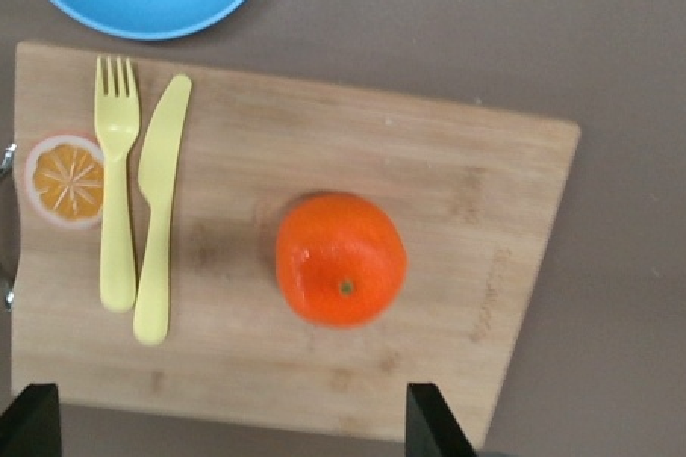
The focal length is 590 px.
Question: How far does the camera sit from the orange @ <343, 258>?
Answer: About 31.0 cm

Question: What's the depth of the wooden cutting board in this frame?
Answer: About 35.4 cm

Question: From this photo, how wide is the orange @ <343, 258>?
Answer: About 7.3 cm

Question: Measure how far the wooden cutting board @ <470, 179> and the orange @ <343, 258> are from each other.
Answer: About 10.2 cm

